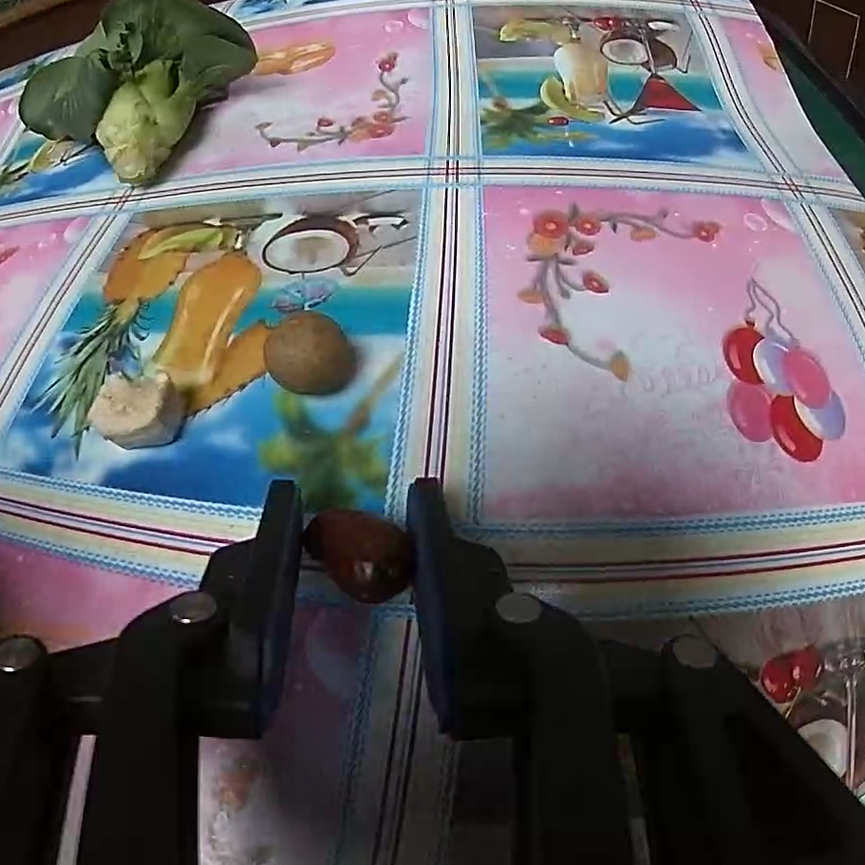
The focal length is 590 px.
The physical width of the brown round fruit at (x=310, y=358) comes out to 0.9 inches.
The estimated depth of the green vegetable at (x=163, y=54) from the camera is 9.6 inches.
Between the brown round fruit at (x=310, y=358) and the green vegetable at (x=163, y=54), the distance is 7.5 inches.
